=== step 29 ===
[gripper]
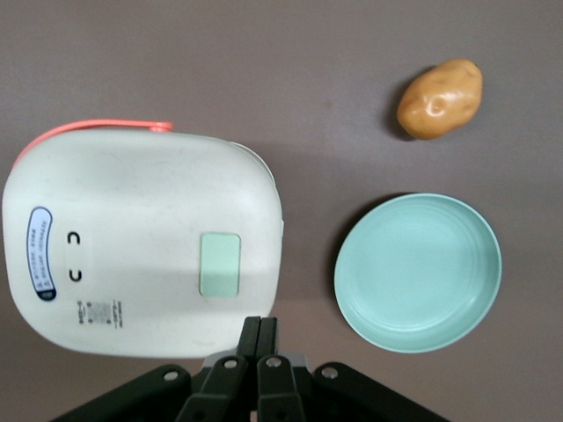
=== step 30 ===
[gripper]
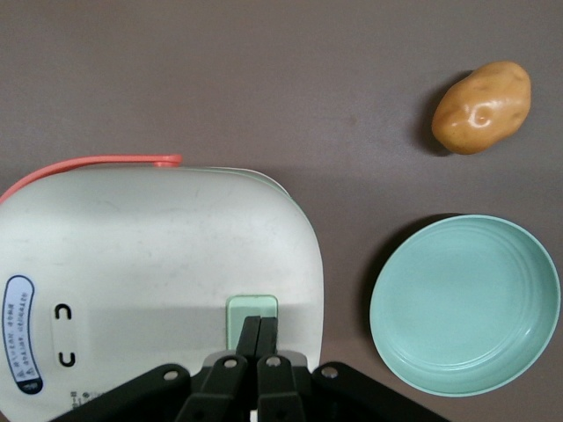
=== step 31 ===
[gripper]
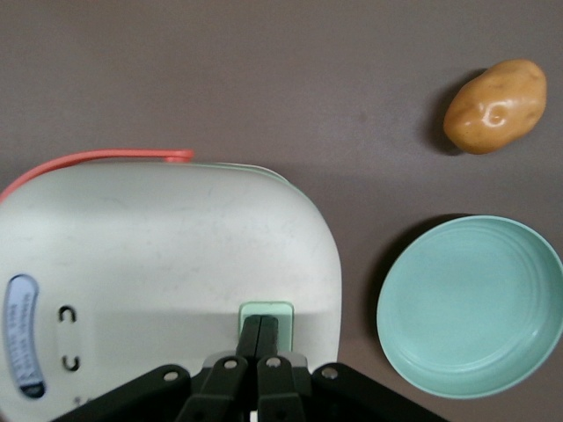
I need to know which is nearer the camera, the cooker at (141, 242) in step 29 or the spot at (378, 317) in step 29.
The cooker at (141, 242) in step 29.

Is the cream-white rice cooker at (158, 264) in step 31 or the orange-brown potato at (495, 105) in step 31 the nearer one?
The cream-white rice cooker is nearer.

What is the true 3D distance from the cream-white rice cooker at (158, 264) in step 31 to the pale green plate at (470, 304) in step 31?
Somewhere around 33.4 cm.

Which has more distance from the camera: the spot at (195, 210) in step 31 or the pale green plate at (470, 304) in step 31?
the pale green plate at (470, 304) in step 31

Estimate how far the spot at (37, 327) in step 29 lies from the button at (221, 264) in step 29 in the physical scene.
Close to 13.8 cm.

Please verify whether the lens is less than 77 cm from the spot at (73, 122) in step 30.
Yes

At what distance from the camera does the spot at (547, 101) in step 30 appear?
About 34.0 cm from the camera.

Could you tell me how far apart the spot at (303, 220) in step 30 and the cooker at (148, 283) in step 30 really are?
Looks like 8.2 cm.

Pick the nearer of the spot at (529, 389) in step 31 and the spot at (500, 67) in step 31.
The spot at (500, 67) in step 31 is closest.

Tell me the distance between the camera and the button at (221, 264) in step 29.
It's roughly 21.9 cm from the lens.

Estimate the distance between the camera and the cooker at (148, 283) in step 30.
16.3 cm from the camera.

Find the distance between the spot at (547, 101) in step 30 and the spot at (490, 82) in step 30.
approx 10.4 cm

